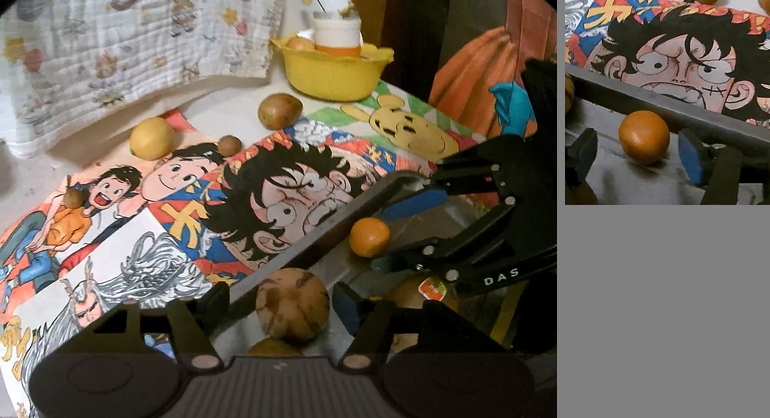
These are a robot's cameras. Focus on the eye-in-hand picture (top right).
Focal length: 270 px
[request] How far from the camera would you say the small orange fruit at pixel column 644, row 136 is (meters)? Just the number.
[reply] 0.166
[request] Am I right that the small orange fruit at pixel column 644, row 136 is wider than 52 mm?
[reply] No
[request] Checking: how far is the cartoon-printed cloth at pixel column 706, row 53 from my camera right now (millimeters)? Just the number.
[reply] 248
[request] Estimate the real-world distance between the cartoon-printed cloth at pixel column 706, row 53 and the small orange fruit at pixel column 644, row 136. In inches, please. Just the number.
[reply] 4.6
